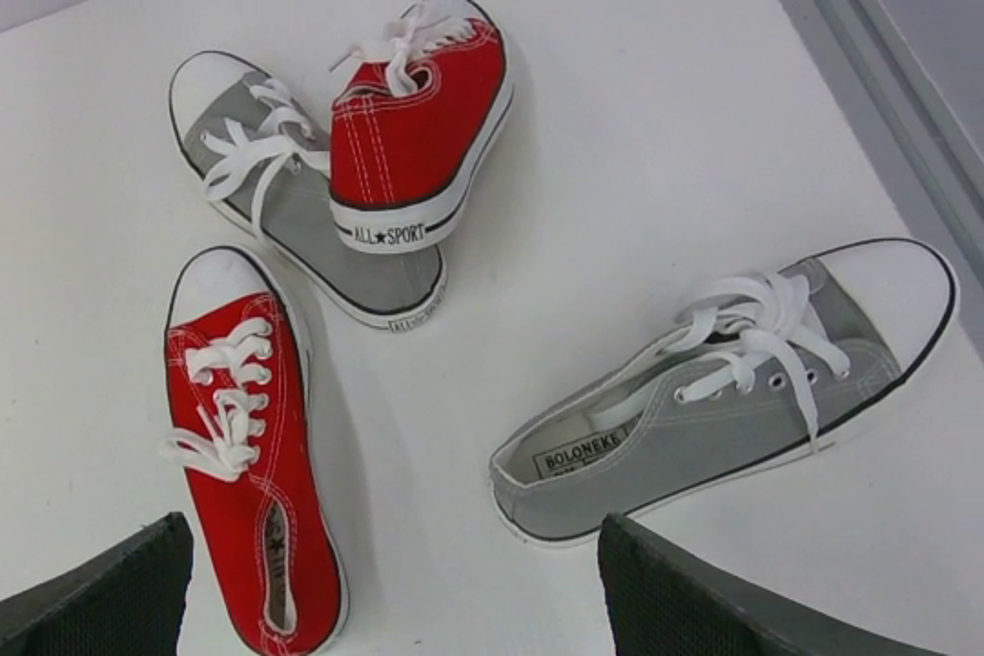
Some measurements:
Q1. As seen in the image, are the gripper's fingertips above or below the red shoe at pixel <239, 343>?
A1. below

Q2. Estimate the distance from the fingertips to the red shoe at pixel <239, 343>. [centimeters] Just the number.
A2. 27.3

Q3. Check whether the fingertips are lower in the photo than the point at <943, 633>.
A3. no

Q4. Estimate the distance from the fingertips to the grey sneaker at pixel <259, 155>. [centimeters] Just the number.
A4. 33.2

